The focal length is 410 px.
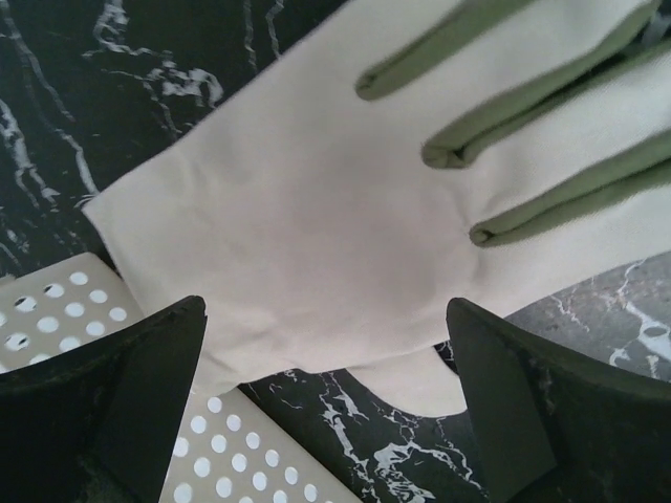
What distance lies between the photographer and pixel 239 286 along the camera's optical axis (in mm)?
202

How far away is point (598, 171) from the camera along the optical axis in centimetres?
13.4

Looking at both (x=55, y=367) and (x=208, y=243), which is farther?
(x=208, y=243)

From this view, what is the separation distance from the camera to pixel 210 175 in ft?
0.62

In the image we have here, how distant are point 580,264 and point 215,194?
154 millimetres

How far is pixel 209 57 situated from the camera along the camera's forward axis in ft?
0.59

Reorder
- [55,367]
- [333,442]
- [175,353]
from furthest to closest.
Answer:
[333,442] > [175,353] > [55,367]

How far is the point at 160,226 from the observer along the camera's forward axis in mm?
208

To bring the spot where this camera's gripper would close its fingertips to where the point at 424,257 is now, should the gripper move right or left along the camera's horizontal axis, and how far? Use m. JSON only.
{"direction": "right", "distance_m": 0.039}

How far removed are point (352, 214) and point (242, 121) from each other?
6.2cm

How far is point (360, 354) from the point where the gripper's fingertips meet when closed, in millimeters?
46

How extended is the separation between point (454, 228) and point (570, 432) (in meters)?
0.09

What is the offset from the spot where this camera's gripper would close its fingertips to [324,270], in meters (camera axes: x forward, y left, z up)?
(0.033, 0.001, 0.012)

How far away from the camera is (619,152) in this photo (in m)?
0.13

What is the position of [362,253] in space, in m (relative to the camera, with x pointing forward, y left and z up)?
(0.174, -0.015, 0.001)

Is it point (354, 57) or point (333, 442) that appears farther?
point (333, 442)

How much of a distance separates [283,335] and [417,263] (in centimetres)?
7.5

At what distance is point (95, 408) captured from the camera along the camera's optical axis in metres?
0.08

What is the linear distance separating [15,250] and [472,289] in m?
0.30

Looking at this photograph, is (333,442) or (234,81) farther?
(333,442)

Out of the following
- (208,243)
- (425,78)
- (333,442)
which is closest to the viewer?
(425,78)

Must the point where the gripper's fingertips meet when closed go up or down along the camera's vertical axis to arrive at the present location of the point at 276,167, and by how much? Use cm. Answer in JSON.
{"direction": "up", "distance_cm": 5.6}

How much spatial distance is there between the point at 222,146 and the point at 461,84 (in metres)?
0.10

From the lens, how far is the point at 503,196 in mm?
146

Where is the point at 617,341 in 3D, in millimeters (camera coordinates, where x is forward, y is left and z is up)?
(166, -118, -35)

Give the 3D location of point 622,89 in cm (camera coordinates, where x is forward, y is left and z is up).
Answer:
(12.3, -8.9, 5.0)

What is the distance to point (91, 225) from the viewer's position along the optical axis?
0.24 meters
